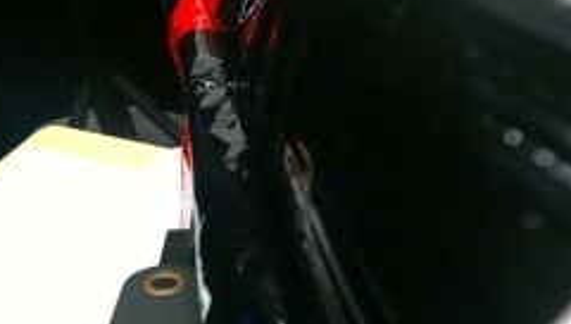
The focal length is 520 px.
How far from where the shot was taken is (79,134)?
2.071ft

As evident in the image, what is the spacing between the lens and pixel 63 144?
615mm

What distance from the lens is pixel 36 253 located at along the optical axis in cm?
47.5

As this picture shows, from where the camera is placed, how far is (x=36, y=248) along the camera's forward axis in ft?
1.571

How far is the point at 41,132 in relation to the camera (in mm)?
645
